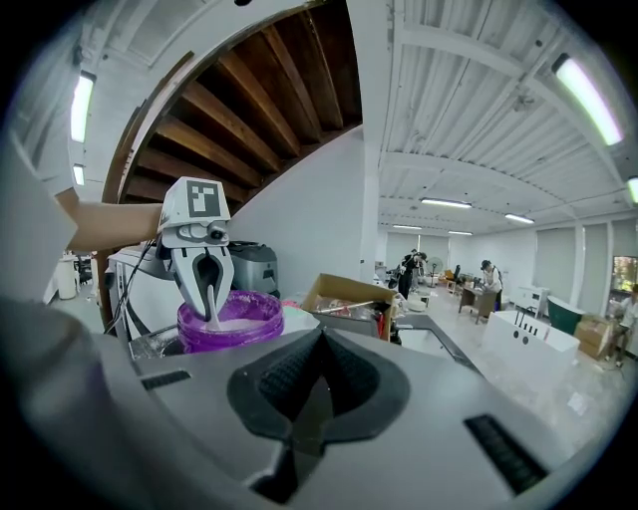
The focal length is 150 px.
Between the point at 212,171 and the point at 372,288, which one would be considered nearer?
the point at 372,288

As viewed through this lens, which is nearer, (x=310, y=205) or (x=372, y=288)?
(x=372, y=288)

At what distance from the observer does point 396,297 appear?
0.97 meters

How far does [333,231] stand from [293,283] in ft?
2.31

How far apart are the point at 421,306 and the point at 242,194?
14.276 ft

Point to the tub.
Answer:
(231,330)

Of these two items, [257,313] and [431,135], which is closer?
[257,313]

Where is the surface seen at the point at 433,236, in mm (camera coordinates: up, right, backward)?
(690, 3948, -4660)

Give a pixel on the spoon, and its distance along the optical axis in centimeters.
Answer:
(213,321), 16.3 centimeters

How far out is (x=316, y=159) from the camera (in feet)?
4.80

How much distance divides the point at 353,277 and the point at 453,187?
2997mm

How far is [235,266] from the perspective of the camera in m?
1.11

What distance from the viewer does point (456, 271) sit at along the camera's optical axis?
4.39 meters

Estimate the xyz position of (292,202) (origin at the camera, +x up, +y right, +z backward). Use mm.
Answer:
(572, -324, -1550)

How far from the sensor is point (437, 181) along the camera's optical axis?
2337mm

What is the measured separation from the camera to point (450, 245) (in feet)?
14.76

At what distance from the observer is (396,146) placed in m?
1.72

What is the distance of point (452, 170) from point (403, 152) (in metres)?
0.86

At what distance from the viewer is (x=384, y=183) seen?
2925mm
